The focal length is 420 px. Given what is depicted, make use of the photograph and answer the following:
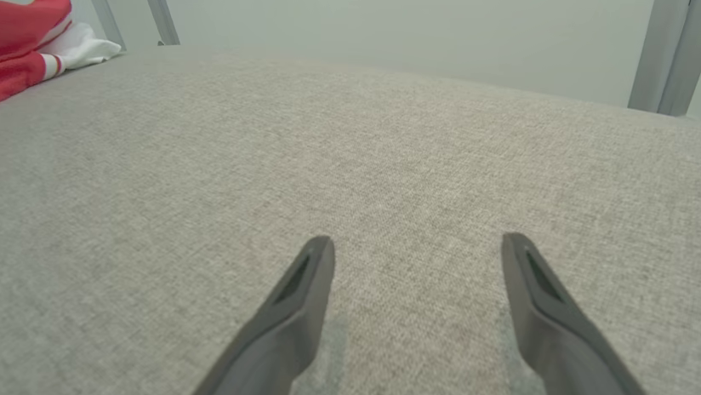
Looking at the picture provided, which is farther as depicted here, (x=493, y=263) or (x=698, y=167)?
(x=698, y=167)

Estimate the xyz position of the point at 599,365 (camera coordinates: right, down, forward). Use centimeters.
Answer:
(4.1, 2.8, 6.4)

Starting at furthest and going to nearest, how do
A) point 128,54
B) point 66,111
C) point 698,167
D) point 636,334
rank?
point 128,54
point 66,111
point 698,167
point 636,334

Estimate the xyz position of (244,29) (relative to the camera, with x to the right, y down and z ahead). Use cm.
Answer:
(-21.3, -34.2, 90.0)

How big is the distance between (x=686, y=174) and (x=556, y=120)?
0.069m

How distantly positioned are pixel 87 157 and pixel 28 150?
2.08 inches

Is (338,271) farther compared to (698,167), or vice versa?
(698,167)

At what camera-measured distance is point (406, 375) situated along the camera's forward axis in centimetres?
10.2

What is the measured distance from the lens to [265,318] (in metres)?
0.084

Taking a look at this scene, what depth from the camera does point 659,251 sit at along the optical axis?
0.121 meters

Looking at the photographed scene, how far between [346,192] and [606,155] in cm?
11.5

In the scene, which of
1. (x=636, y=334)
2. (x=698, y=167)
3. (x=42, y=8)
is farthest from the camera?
(x=42, y=8)

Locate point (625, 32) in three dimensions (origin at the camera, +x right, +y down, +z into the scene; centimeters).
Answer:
(32.6, -19.7, 46.8)

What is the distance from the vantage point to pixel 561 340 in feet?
0.234

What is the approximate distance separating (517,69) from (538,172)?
0.468m

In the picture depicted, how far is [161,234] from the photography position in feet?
0.546

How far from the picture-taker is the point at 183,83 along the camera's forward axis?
0.332 m

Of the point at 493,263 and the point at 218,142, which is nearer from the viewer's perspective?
the point at 493,263

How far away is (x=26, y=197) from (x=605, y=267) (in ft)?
0.802

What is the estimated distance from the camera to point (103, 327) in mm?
133

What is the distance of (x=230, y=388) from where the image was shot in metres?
0.069

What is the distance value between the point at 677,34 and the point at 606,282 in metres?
0.487

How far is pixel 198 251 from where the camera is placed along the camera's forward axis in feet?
0.508
